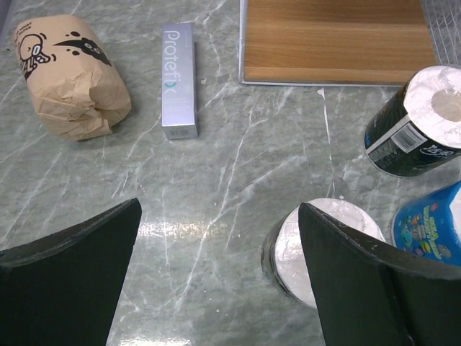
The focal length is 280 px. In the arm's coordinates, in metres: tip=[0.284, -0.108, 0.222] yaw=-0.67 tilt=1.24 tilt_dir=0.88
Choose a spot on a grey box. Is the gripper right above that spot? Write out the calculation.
Grey box: at (178, 59)
Spot straight below the gripper: (219, 249)
Offset right in the picture ≈ -0.062 m
Offset up in the picture ≈ 0.249 m
Picture right, in the arm's axes = (cos(yaw), sin(yaw)) = (cos(-0.67), sin(-0.67)) = (0.784, -0.621)
Picture up, in the arm's axes = (-sin(yaw), cos(yaw)) = (0.621, 0.784)
Move = offset right × picture right + offset up × picture up = -0.062 × (0.784, -0.621) + 0.249 × (0.621, 0.784) = (0.106, 0.234) m
New position = tip + move = (0.284, -0.108) + (0.106, 0.234) = (0.390, 0.126) m
Distance to move = √(0.106² + 0.234²) = 0.257 m
Lined up (within 0.02 m)? 0.257 ≥ 0.02, so no
